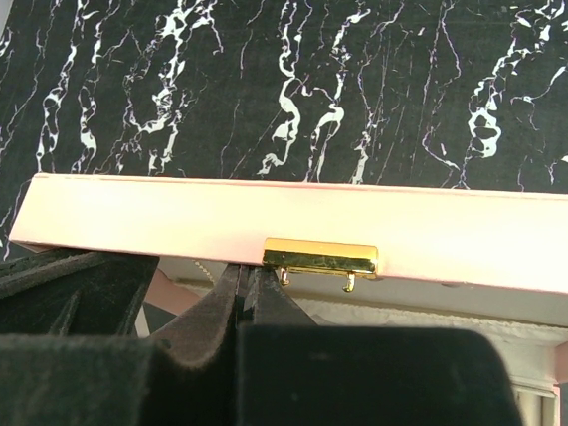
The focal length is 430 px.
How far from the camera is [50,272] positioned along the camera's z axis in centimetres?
12.7

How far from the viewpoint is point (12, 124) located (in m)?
0.490

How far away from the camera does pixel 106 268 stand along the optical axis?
14.5 centimetres

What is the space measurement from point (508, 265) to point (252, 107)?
1.111 ft

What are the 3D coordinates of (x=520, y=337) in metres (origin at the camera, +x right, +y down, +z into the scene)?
(0.124, 0.065, 0.227)

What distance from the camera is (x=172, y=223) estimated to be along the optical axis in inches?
5.51

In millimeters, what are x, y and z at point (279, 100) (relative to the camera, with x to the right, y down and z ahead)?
(-5, -107, 412)

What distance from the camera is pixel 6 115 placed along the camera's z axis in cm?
49.5

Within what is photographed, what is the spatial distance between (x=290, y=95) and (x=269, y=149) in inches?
2.25

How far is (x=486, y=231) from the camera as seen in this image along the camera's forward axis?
11.6cm

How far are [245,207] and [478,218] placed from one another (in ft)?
0.222

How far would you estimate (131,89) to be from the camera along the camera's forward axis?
458 millimetres

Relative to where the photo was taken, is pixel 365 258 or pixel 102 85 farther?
pixel 102 85

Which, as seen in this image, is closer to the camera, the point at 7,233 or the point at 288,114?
the point at 288,114

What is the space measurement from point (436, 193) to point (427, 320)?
0.129 m

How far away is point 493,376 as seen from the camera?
0.033 meters

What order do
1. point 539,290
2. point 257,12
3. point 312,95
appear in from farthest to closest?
point 257,12 > point 312,95 > point 539,290

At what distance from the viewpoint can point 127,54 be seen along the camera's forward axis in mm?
470

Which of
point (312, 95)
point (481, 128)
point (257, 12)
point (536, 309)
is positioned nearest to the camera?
point (536, 309)

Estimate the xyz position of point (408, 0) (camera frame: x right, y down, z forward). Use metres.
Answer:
(0.115, -0.197, 0.402)

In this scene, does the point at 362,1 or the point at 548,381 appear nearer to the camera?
the point at 548,381

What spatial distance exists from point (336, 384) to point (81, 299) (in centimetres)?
12.6

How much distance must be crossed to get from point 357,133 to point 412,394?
0.368 meters
